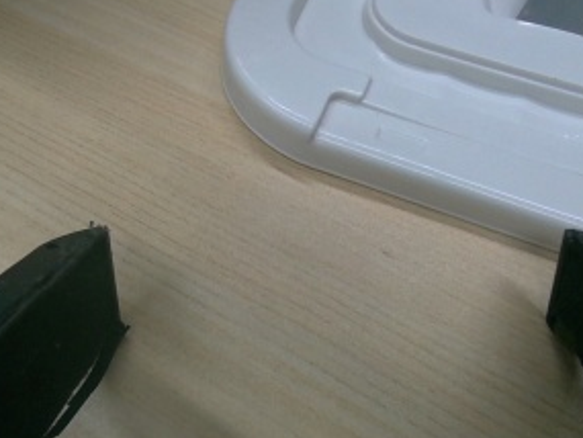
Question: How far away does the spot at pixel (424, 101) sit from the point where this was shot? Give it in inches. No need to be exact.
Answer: Maybe 4 inches.

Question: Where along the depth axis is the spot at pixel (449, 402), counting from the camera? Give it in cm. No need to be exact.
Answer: That's 9 centimeters.

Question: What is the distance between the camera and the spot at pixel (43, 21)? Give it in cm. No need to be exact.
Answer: 14 centimeters from the camera.

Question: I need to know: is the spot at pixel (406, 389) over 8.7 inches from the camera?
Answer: no

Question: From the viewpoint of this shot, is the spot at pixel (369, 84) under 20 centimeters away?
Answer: yes

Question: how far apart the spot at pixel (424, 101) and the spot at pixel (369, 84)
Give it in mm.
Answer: About 15 millimeters, straight-line.

